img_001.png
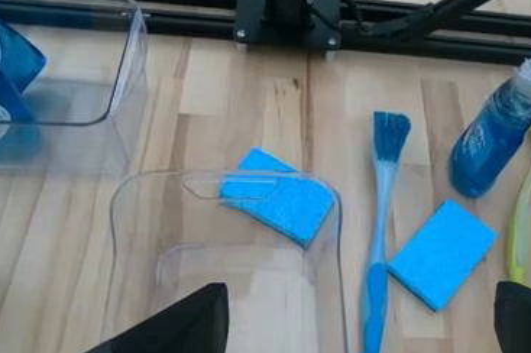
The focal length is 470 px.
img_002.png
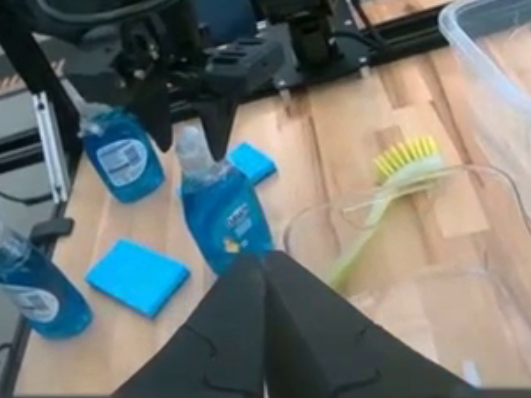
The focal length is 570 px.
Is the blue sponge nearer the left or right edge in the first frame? Right
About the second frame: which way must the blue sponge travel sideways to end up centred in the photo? Right
